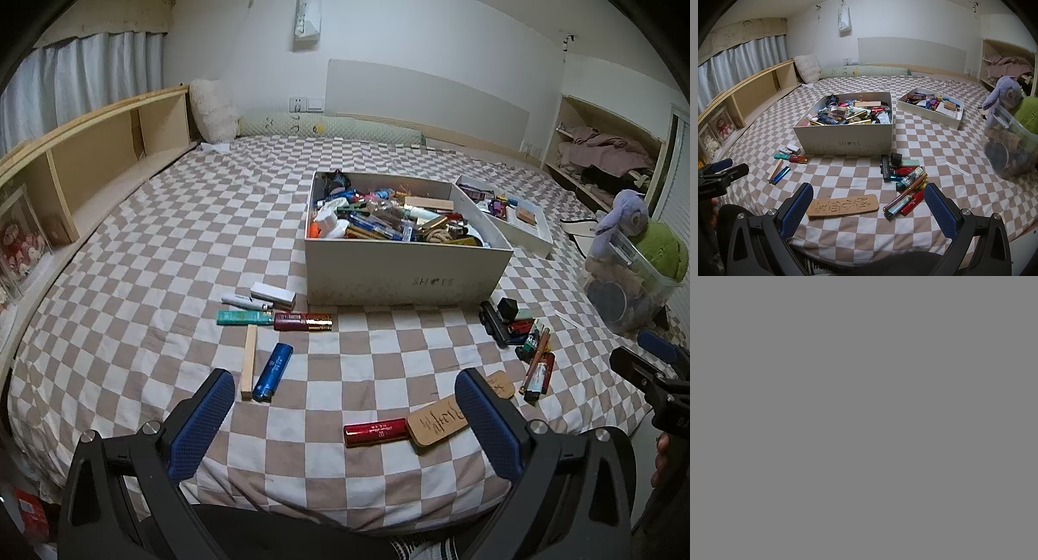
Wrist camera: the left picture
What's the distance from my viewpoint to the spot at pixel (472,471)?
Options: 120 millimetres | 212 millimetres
212 millimetres
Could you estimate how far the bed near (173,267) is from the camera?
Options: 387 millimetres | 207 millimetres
387 millimetres
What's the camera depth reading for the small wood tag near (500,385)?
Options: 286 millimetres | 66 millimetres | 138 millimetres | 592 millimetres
286 millimetres
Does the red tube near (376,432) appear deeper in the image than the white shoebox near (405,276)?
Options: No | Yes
No
